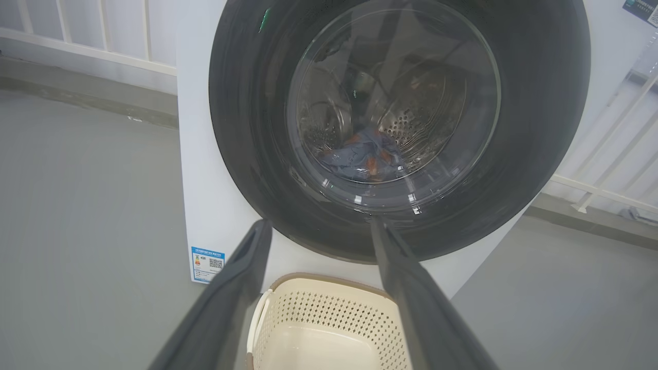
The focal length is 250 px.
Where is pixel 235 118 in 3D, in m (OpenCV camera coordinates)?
(-0.115, -0.075, 0.313)

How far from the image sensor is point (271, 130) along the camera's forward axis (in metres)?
0.35

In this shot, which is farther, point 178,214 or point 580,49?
point 178,214

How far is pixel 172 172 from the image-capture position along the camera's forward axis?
792 millimetres

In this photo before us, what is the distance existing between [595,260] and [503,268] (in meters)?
0.49

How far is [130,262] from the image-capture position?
542 millimetres

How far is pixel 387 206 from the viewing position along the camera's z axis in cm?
41.5

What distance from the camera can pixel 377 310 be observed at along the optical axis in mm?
505

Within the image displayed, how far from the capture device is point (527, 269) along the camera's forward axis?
2.845ft

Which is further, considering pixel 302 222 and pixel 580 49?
pixel 302 222

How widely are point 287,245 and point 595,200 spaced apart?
4.540 feet

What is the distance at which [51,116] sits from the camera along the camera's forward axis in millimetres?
835

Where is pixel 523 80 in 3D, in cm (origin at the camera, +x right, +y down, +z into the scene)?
(23.1, -11.6, 28.7)

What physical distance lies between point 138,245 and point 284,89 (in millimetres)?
538

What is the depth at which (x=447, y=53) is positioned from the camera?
0.31 metres

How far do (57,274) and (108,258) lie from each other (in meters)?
0.09

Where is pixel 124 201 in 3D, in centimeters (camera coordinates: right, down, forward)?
(-55.6, 6.2, 67.1)

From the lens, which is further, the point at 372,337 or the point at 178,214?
the point at 178,214

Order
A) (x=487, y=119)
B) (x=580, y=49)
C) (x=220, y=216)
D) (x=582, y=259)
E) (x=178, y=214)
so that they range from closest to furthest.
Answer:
(x=580, y=49) → (x=487, y=119) → (x=220, y=216) → (x=178, y=214) → (x=582, y=259)

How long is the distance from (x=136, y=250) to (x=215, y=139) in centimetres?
41.5

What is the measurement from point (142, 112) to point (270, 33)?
90.4 cm

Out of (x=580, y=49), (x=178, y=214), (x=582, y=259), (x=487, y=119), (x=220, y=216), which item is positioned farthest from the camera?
(x=582, y=259)

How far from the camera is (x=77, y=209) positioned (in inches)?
23.78
